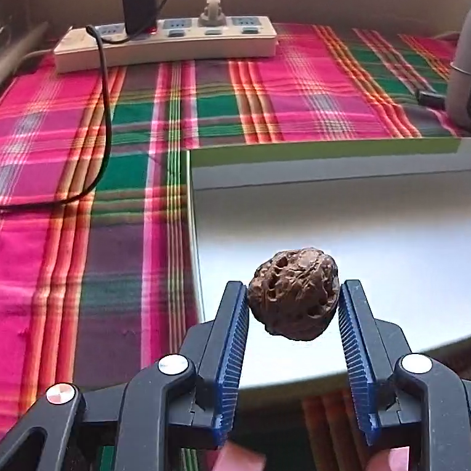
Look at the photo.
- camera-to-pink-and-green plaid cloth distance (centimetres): 16.6
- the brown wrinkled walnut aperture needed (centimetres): 2.7
